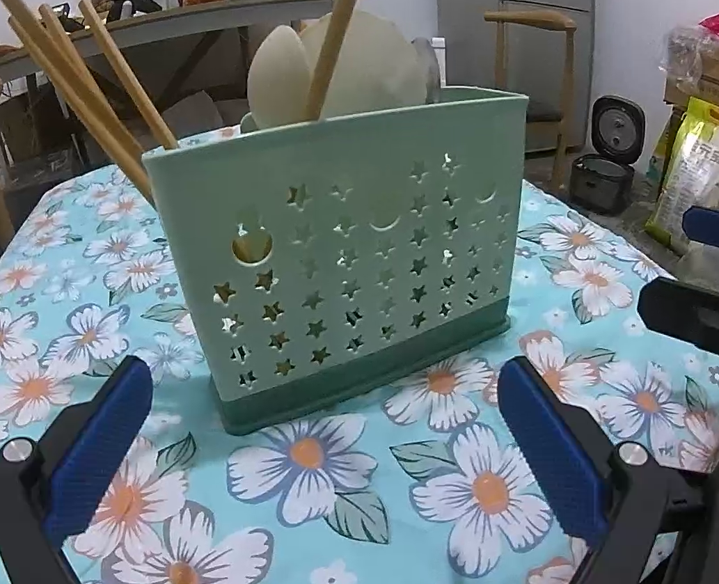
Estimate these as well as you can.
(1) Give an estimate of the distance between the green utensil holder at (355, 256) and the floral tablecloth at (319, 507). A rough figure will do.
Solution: roughly 11 centimeters
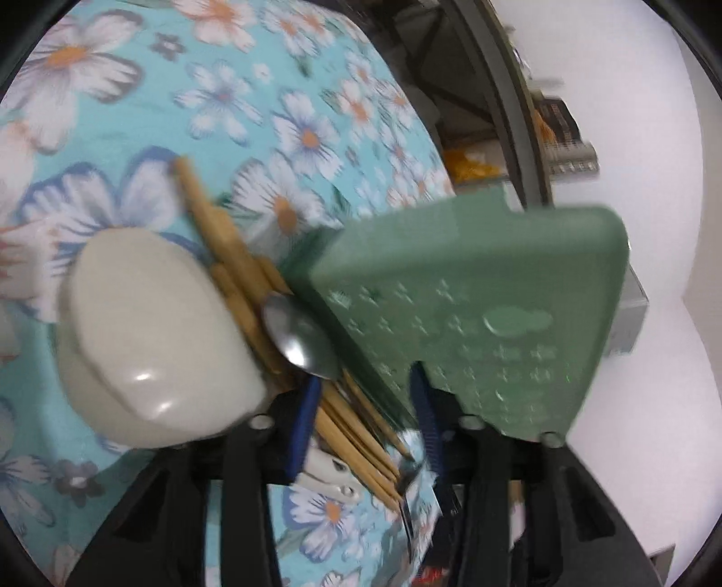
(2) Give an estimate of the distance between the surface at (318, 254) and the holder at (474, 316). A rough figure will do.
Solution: roughly 7 centimeters
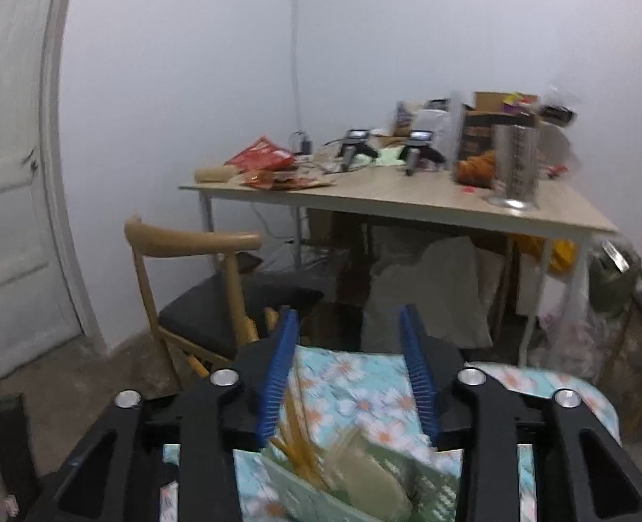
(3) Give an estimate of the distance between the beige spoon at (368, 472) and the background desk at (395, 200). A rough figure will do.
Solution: roughly 54 centimeters
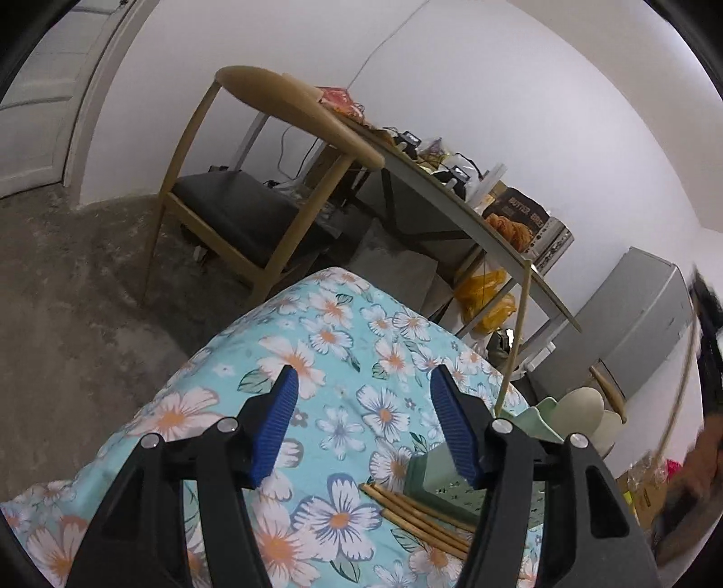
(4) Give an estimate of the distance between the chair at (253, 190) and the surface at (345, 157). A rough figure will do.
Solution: roughly 43 centimeters
